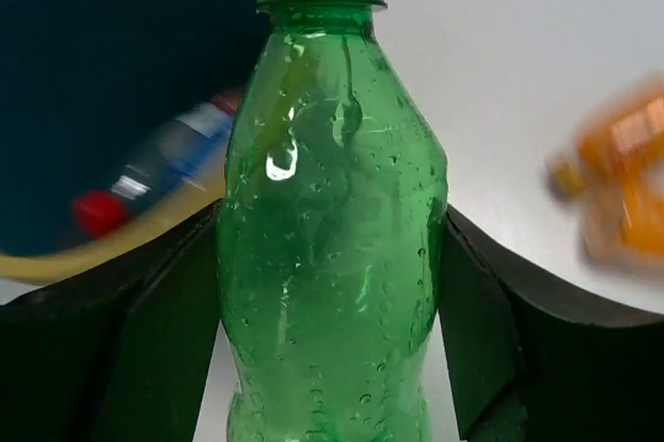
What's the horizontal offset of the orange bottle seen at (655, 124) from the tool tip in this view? 24.6 cm right
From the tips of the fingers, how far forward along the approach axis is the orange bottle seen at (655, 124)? 18.1 cm
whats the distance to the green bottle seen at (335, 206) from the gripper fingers 4.7 cm
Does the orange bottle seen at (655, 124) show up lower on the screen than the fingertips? no
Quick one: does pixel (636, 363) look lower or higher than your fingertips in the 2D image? lower
